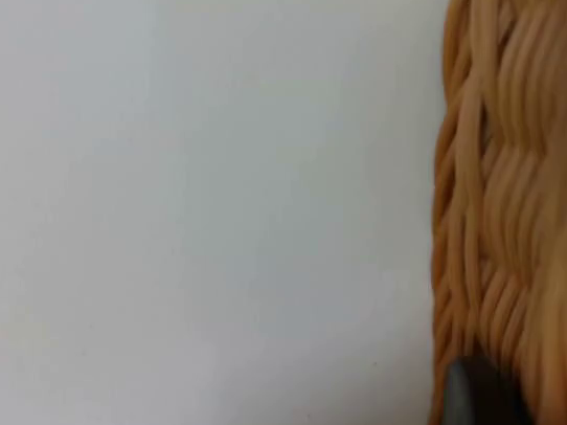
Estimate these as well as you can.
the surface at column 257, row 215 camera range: 137 mm
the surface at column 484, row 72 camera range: 112 mm
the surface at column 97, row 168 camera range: 124 mm
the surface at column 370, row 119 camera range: 137 mm
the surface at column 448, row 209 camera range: 133 mm
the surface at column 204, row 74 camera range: 128 mm
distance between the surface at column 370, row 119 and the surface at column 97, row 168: 57 mm
